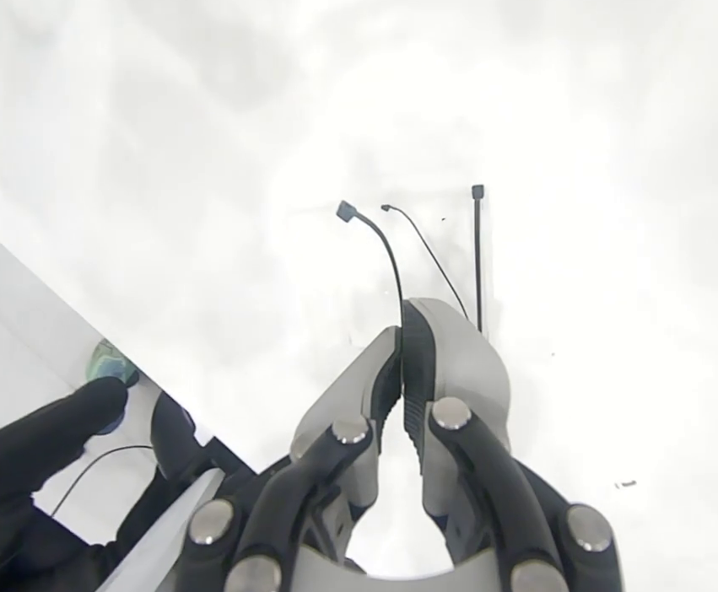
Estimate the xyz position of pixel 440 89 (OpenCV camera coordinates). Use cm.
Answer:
(4.1, -9.8, 18.5)

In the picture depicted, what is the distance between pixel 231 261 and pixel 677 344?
25.9 cm

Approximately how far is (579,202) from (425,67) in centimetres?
9.9

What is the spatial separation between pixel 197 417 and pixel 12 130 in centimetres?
21.6

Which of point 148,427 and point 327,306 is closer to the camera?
point 327,306

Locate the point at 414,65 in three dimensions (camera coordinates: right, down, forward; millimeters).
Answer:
(28, -109, 186)

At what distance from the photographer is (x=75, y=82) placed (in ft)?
0.798

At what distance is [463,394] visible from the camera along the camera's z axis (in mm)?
92

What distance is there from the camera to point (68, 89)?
24.6 centimetres

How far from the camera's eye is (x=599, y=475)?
8.29 inches

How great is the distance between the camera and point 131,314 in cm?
28.2

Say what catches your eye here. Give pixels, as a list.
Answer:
- thin black plastic zip tie [393, 259]

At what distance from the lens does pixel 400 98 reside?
19.1 cm

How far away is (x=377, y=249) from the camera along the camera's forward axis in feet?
0.708

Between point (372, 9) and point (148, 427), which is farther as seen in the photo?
point (148, 427)

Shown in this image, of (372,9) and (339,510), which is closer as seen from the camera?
(339,510)

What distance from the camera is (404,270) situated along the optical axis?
214mm

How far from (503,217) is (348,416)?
14.6 centimetres
